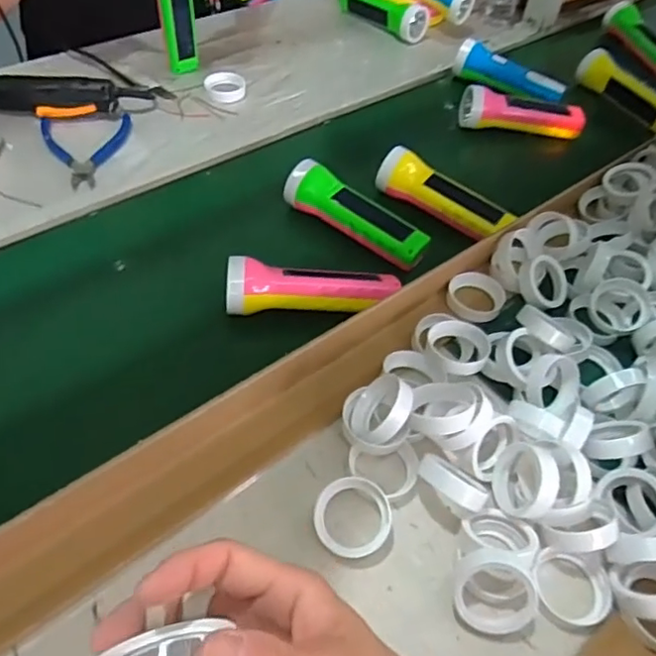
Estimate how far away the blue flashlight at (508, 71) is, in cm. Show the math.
Opposite edges: (456, 54), (566, 91)
True size parallel to the image plane ≈ 16.6 cm
Apparent size = √((566 − 456)² + (91 − 54)²) = 116 px
Focal length ≈ 600 px
Depth = focal length × true size / apparent size = 600 × 16.6 / 116 = 85.9 cm
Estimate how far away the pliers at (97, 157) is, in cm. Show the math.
Opposite edges: (40, 127), (132, 127)
True size parallel to the image plane ≈ 10.7 cm
Apparent size = 132 − 40 = 92 px
Depth = focal length × true size / apparent size = 600 × 10.7 / 92 = 69.8 cm
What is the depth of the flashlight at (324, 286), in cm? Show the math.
Opposite edges: (225, 285), (401, 285)
True size parallel to the image plane ≈ 16.2 cm
Apparent size = 401 − 225 = 176 px
Depth = focal length × true size / apparent size = 600 × 16.2 / 176 = 55.2 cm
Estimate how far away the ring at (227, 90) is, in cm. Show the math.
Opposite edges: (203, 86), (246, 86)
True size parallel to the image plane ≈ 5.8 cm
Apparent size = 246 − 203 = 43 px
Depth = focal length × true size / apparent size = 600 × 5.8 / 43 = 80.9 cm
